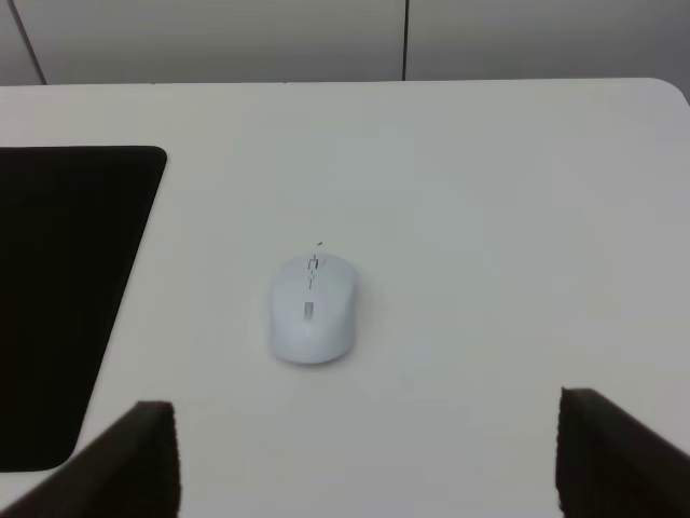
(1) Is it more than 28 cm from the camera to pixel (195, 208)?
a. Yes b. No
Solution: a. Yes
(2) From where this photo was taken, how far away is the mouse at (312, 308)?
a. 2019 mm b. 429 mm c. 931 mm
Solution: b. 429 mm
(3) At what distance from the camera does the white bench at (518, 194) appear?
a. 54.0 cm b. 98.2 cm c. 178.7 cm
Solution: a. 54.0 cm
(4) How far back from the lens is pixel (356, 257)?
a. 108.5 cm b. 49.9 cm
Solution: b. 49.9 cm
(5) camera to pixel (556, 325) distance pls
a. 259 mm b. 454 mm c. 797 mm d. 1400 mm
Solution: b. 454 mm
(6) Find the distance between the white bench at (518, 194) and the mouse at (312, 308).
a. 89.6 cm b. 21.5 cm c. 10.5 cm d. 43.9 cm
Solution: b. 21.5 cm
